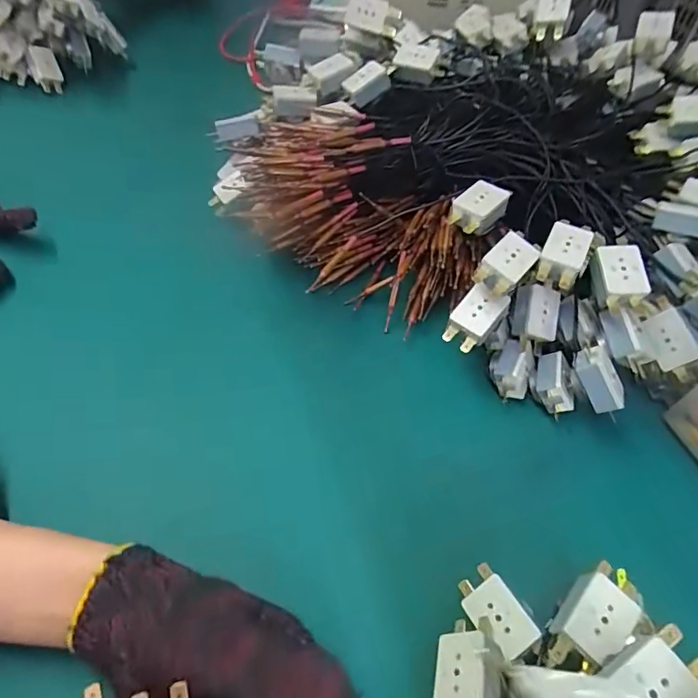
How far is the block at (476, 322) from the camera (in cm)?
35.6
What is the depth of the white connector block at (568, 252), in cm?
34.1
